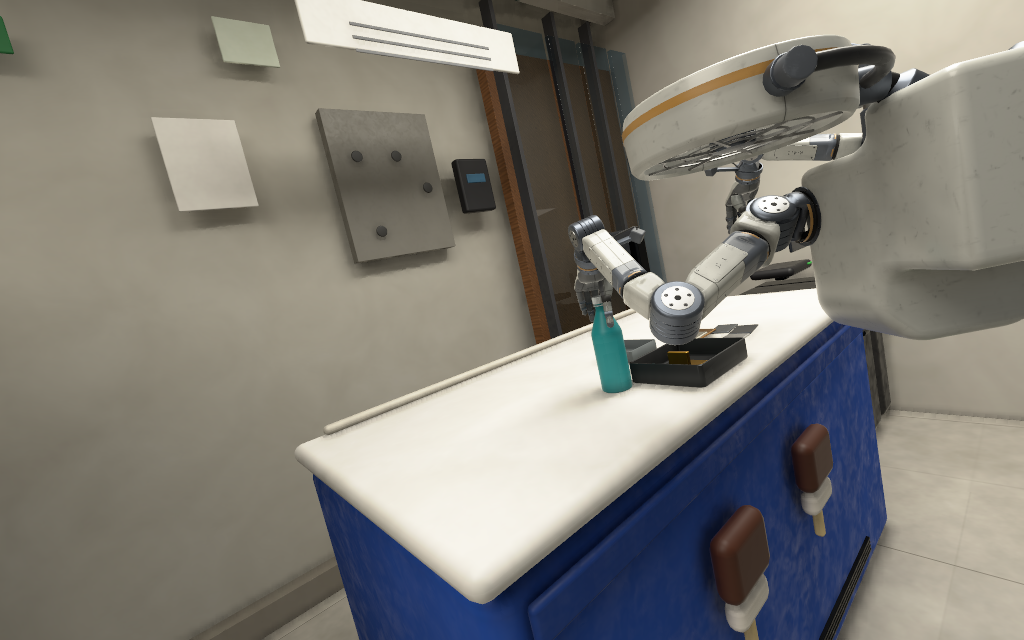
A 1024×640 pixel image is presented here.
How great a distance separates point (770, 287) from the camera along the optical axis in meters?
2.60

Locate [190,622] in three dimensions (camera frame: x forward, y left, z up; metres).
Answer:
(1.728, 1.266, -1.191)

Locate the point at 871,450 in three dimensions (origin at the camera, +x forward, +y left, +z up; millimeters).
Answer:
(1562, -1280, -465)

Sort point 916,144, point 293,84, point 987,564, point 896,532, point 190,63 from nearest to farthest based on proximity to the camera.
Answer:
point 916,144, point 987,564, point 896,532, point 190,63, point 293,84

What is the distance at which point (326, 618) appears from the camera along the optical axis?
1.84m

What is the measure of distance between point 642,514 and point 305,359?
1789 mm

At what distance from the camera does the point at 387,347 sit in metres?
2.29

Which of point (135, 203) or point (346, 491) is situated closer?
point (346, 491)

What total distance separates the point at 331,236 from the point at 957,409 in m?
3.34

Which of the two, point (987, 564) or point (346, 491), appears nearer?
point (346, 491)

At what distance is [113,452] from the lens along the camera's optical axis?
1613mm

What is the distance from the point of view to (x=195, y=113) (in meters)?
1.82

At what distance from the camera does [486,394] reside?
1.22 meters

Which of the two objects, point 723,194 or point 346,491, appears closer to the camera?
point 346,491

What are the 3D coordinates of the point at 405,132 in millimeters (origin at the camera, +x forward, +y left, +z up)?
(2321, 563, 992)

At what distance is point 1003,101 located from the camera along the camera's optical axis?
486mm

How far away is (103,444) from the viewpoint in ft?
5.24

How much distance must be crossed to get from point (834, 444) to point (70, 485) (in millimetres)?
2536

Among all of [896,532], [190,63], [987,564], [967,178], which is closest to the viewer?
[967,178]

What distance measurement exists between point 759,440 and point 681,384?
9.88 inches

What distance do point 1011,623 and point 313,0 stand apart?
280.0 centimetres

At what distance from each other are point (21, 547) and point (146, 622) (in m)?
0.50

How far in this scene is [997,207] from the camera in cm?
50.1
